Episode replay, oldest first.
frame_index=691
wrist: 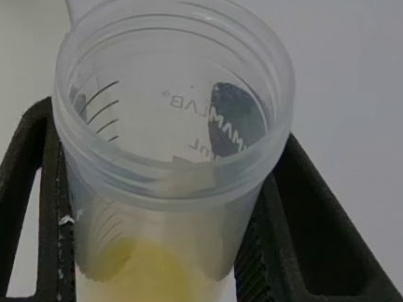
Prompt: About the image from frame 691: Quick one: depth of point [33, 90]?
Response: About 40.1 centimetres.

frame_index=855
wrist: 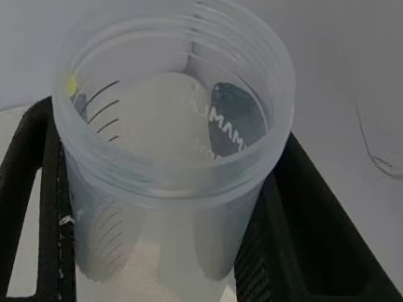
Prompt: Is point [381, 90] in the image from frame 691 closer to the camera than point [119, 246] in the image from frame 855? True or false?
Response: False.

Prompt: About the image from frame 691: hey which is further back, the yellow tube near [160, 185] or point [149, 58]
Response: Point [149, 58].

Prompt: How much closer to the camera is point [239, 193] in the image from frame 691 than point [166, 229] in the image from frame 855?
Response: 3.5 centimetres.

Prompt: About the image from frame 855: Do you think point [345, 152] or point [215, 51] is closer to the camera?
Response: Point [215, 51].

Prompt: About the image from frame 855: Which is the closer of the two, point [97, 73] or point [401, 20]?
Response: Point [97, 73].

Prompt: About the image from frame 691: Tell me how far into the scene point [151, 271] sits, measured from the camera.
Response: About 10.4 centimetres.

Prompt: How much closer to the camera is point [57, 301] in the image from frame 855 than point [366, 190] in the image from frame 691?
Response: 19.8 centimetres.

